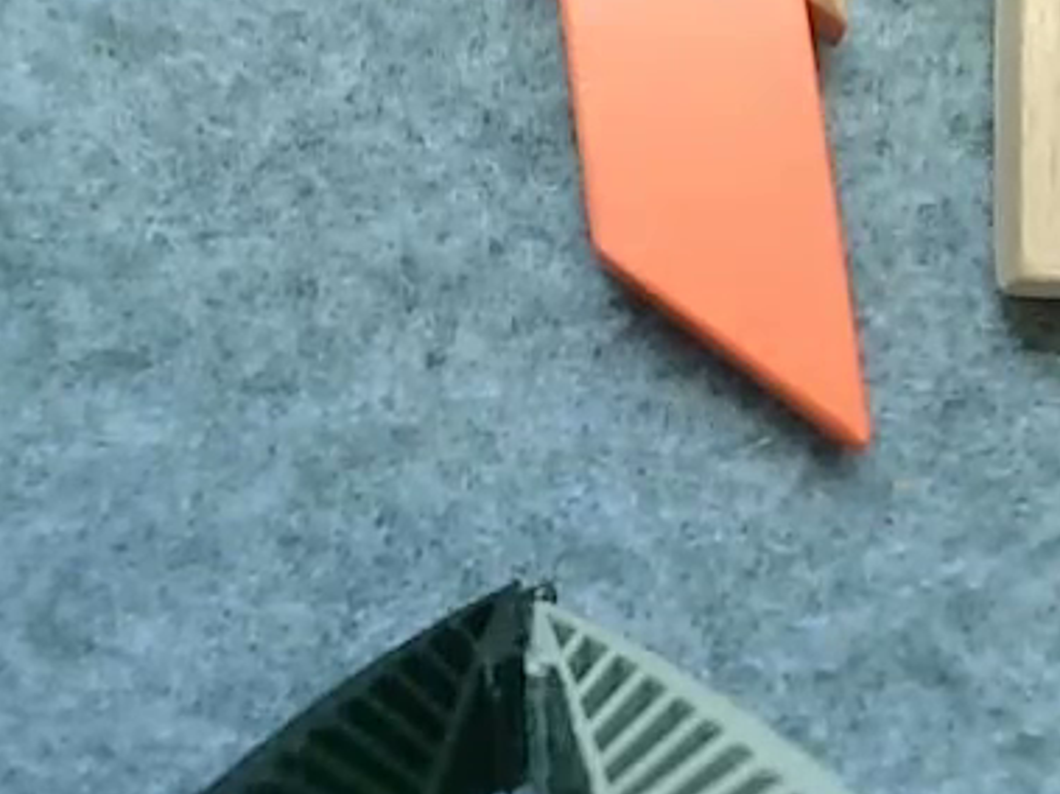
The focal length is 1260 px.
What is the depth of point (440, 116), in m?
0.138
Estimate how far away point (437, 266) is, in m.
0.137
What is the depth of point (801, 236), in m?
0.127
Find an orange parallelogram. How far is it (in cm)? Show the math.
Pixel: (703, 149)
Opposite edges: (580, 142), (821, 106)
Span in the image = sqrt((821 - 580)^2 + (142 - 106)^2) = 244 px
True span ≈ 2.5 cm
Distance = focal length * true span / span in the image = 1260 * 2.5 / 244 = 12.9 cm
